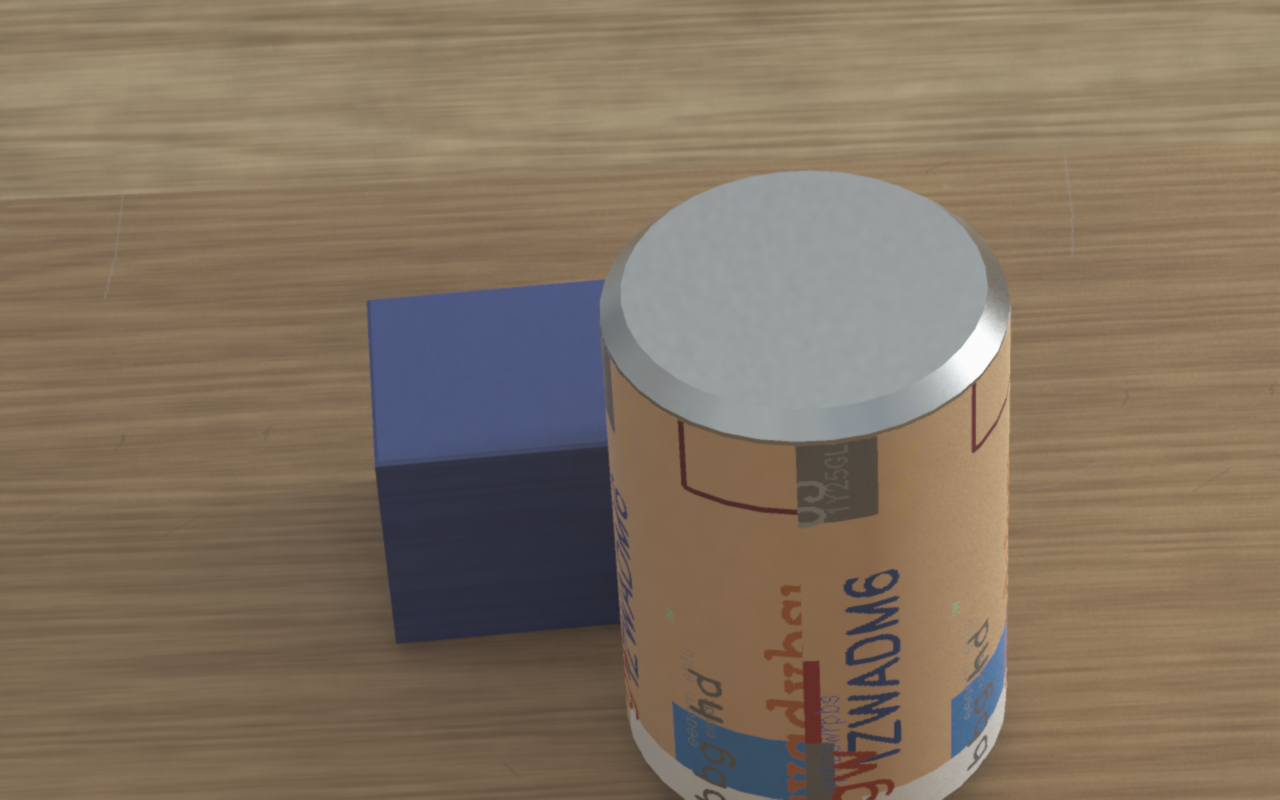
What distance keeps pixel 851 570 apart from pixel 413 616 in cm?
12.4

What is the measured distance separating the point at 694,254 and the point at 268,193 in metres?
0.217

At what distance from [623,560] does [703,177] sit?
188 mm

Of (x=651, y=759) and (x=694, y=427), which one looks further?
(x=651, y=759)

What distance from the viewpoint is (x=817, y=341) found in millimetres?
773

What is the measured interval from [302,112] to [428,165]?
77 mm

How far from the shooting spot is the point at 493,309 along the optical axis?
34.49 inches

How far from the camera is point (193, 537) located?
0.903 metres

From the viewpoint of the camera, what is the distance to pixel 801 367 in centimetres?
76.8

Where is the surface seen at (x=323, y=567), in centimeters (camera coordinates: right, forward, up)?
(-6.5, 89.5, -3.4)

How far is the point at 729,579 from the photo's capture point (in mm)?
786

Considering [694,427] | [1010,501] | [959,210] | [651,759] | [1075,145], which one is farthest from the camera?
[1075,145]

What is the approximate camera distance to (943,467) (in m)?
0.775

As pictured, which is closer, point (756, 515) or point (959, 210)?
point (756, 515)

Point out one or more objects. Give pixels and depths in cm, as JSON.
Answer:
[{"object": "can", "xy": [810, 490], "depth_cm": 76.7}]

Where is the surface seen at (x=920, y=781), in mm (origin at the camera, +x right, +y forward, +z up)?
(53, 824, -72)

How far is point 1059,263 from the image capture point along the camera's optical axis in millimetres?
955

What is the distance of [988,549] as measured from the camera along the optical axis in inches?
31.62
